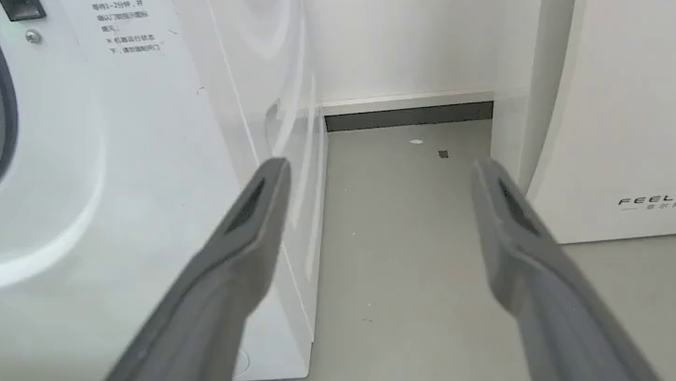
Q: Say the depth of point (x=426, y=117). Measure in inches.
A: I'd say 36.1 inches.
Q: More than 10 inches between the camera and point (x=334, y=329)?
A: yes
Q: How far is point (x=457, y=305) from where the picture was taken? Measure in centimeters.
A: Looks like 62.5 centimeters.
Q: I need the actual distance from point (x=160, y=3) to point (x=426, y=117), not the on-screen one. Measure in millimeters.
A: 724 millimeters or so.
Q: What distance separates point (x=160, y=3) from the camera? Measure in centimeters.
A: Roughly 25.3 centimeters.
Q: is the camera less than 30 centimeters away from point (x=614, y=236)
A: no
